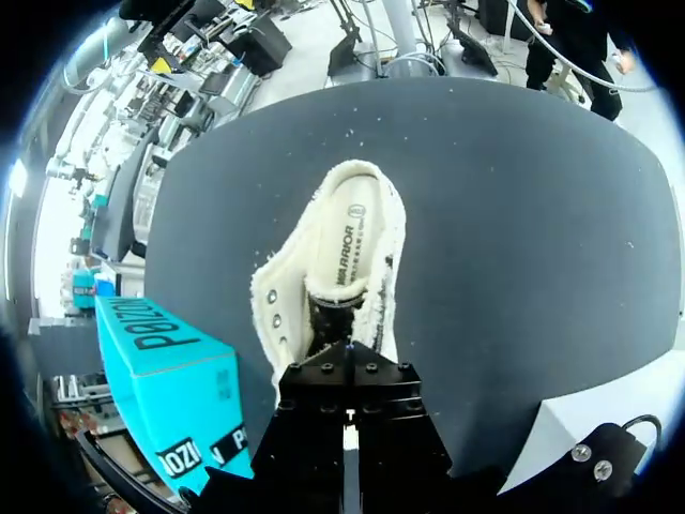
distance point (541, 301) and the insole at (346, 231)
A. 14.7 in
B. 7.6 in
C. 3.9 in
B. 7.6 in
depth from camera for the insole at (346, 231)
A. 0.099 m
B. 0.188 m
B. 0.188 m
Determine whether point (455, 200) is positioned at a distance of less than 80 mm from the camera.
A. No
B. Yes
A. No
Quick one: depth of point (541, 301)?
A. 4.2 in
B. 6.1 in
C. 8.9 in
B. 6.1 in
